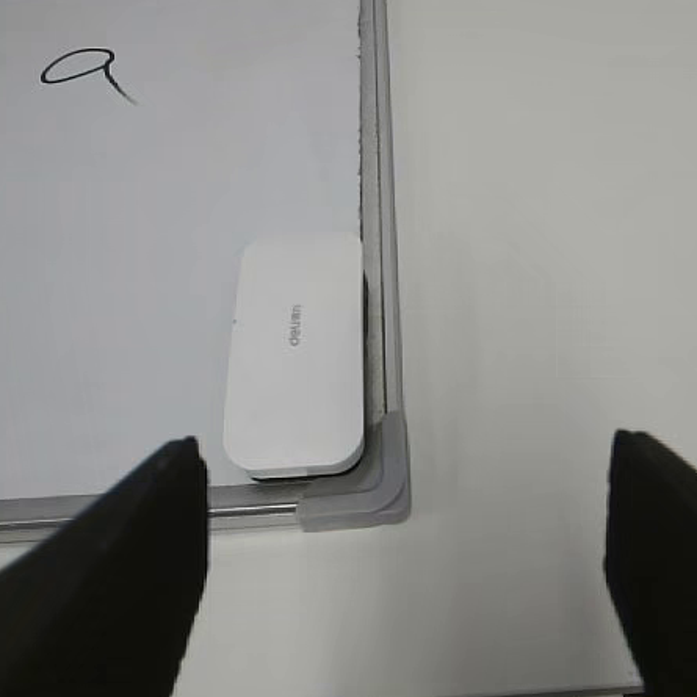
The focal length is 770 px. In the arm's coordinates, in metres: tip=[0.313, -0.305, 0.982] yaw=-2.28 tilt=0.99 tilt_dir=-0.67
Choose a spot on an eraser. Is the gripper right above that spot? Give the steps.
Eraser: pixel (295, 357)
Spot straight below the gripper: (422, 685)
Gap right in the image: about -0.055 m
Gap up in the image: about 0.133 m
Image right, in the arm's axes = (cos(yaw), sin(yaw)) = (cos(-2.28), sin(-2.28)) = (-0.651, -0.759)
Image up, in the arm's axes = (-sin(yaw), cos(yaw)) = (0.759, -0.651)
Move = gap right * image right + gap up * image up = -0.055 * (-0.651, -0.759) + 0.133 * (0.759, -0.651) = (0.137, -0.045) m
Target = tip + move = (0.313, -0.305) + (0.137, -0.045) = (0.450, -0.350) m
Length of the move = sqrt(0.137^2 + (-0.045)^2) = 0.144 m
Lined up (within 0.02 m)? 0.144 >= 0.02, so no
